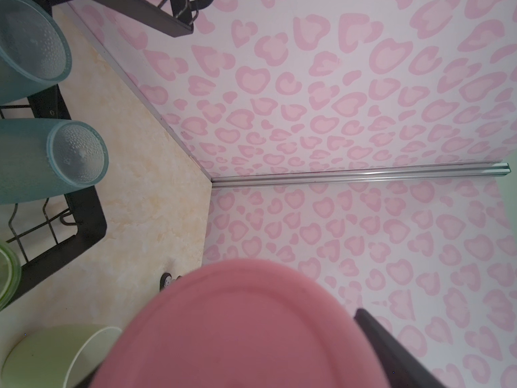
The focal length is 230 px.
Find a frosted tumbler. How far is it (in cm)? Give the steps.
Position in the image: (9, 160)
Opposite edges: (23, 118), (27, 200)
Apparent size = √((27 − 23)² + (200 − 118)²) = 82 px
Real size ≈ 7.1 cm
Depth = focal length × real size / apparent size = 230 × 7.1 / 82 = 19.9 cm
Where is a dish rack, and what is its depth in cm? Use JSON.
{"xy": [83, 209], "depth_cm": 31.0}
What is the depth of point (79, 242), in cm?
30.0
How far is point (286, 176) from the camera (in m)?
0.82
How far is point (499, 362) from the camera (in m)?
0.57
